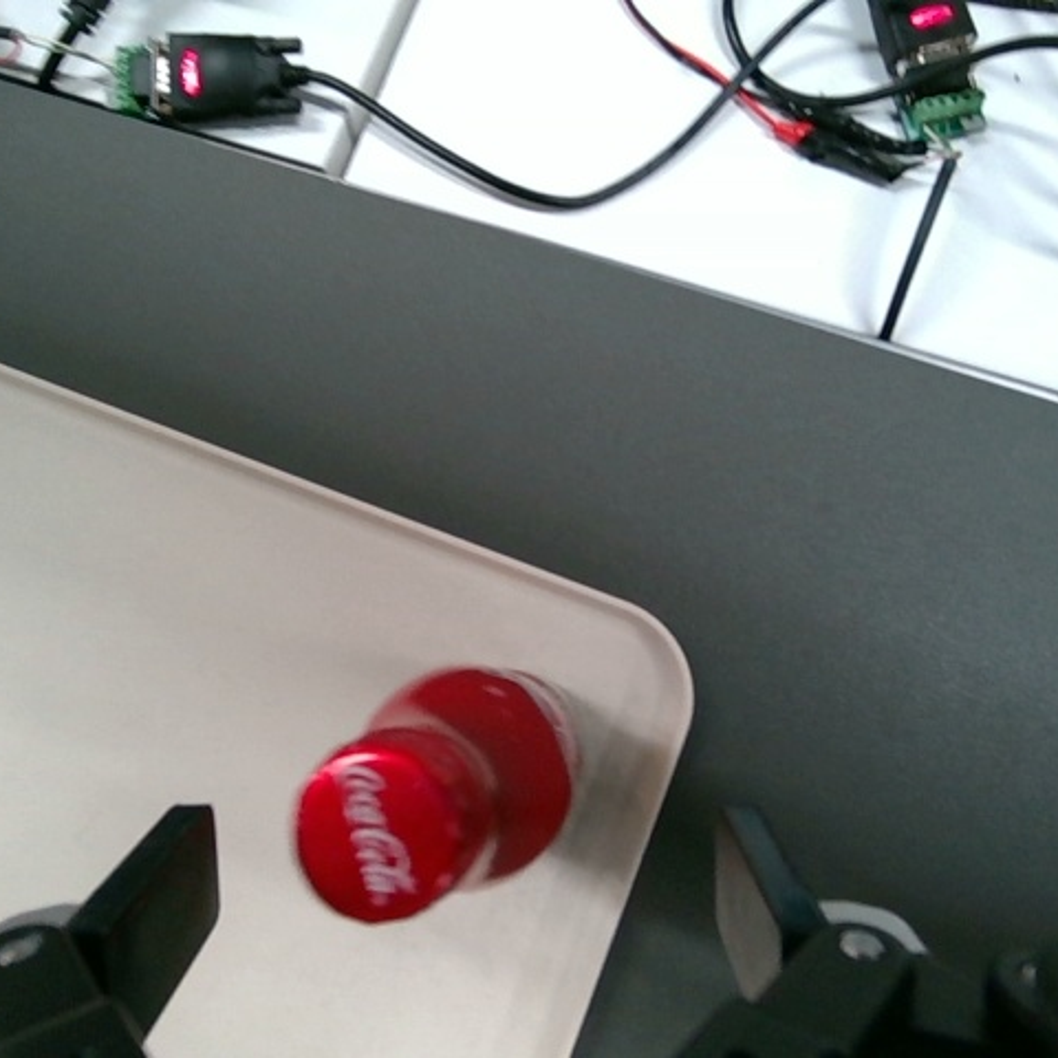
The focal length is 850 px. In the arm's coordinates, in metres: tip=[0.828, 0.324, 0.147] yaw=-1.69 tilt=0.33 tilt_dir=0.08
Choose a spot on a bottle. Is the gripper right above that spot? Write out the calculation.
Bottle: at (435, 799)
Going straight down, the gripper lands at: (457, 821)
Offset right in the picture ≈ 0.000 m
Offset up in the picture ≈ 0.006 m
Picture right, in the arm's axes = (cos(yaw), sin(yaw)) = (cos(-1.69), sin(-1.69)) = (-0.119, -0.993)
Picture up, in the arm's axes = (-sin(yaw), cos(yaw)) = (0.993, -0.119)
Move = offset right × picture right + offset up × picture up = 0.000 × (-0.119, -0.993) + 0.006 × (0.993, -0.119) = (0.006, -0.001) m
New position = tip + move = (0.828, 0.324) + (0.006, -0.001) = (0.834, 0.323) m
Distance to move = √(0.006² + (-0.001)²) = 0.006 m
Lined up (within 0.02 m)? 0.006 < 0.02, so yes
